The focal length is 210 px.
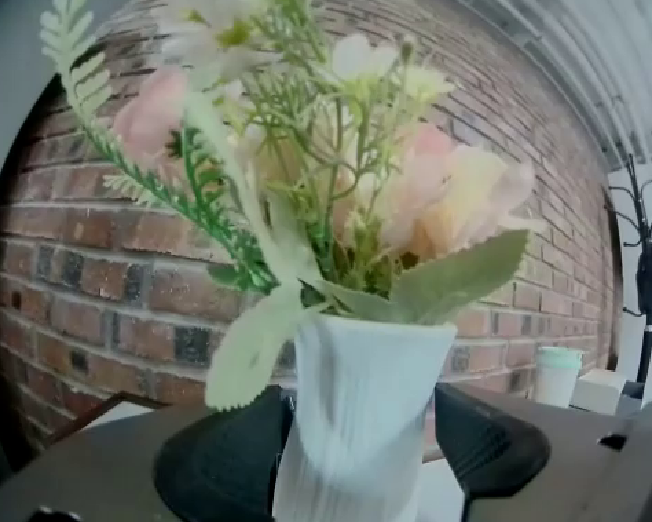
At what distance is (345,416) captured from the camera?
2.24 inches

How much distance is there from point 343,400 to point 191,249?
231 mm

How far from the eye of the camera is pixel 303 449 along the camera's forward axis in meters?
0.062

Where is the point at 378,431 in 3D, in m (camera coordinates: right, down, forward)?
(0.017, 0.059, 0.056)

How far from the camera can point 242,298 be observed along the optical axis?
0.723 ft

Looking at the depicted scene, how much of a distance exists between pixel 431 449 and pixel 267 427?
1.112ft

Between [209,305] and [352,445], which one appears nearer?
[352,445]

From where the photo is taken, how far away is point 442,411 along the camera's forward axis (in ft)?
0.203

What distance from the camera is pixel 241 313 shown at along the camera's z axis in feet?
0.714

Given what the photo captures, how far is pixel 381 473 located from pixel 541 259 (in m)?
0.545

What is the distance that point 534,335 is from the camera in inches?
11.48

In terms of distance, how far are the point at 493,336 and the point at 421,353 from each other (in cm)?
34.5

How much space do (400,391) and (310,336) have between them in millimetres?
35

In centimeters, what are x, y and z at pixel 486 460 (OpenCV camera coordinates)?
(4.8, 6.1, 3.4)

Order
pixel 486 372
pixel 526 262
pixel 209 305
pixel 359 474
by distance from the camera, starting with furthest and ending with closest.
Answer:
pixel 526 262, pixel 486 372, pixel 209 305, pixel 359 474

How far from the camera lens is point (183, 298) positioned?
0.209 metres

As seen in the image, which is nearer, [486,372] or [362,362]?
[362,362]

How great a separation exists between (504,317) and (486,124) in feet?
1.380

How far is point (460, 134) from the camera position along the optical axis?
318 millimetres

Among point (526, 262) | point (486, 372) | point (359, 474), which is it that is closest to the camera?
point (359, 474)

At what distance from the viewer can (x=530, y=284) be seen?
0.305 metres

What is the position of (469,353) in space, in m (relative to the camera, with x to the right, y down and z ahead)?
(0.224, 0.142, 0.256)

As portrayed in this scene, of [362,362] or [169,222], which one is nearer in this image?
[362,362]
